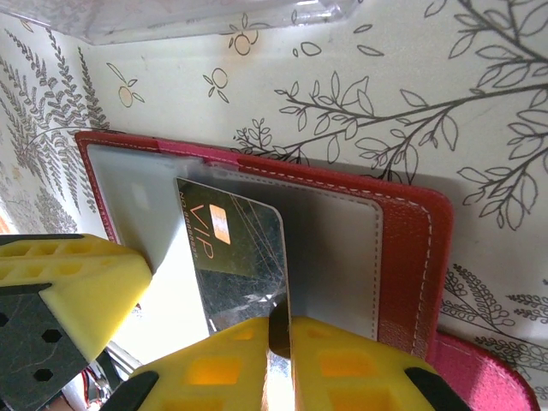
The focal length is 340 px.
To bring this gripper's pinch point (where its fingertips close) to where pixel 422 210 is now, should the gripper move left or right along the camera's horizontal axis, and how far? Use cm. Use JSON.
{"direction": "right", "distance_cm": 3.0}

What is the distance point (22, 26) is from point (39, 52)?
0.045 ft

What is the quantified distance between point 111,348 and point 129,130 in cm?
25.5

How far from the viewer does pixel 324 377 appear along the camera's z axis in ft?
0.199

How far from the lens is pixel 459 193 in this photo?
0.069 metres

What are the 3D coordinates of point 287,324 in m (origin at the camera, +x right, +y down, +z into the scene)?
(0.003, 0.034, 0.096)

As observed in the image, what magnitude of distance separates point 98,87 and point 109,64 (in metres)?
0.016

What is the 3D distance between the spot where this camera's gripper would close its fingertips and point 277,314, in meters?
0.008

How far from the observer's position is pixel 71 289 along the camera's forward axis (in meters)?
0.120

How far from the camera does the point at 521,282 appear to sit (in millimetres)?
69

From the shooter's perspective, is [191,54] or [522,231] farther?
[191,54]

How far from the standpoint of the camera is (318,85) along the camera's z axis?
0.256 feet

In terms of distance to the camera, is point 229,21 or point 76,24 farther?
point 76,24

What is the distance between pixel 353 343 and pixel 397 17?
0.219 ft

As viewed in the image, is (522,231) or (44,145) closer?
(522,231)

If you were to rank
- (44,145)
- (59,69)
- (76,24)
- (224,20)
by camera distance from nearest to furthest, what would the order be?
1. (224,20)
2. (76,24)
3. (59,69)
4. (44,145)

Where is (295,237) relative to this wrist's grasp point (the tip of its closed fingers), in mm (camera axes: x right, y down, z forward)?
(4, -26, 2)

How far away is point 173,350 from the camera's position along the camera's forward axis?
8.10 inches

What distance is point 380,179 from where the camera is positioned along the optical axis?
77 millimetres

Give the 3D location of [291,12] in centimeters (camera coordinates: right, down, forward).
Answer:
(0.3, -4.3, 7.4)

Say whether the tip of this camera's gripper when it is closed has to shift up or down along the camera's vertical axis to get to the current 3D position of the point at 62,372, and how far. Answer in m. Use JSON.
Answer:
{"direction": "down", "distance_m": 0.028}

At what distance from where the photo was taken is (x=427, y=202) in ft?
0.231

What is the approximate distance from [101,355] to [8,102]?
0.810ft

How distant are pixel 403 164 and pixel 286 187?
31 mm

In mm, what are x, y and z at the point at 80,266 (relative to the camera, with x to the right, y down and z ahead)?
(-79, 25, 133)

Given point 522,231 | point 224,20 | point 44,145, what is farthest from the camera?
point 44,145

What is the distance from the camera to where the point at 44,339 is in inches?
4.70
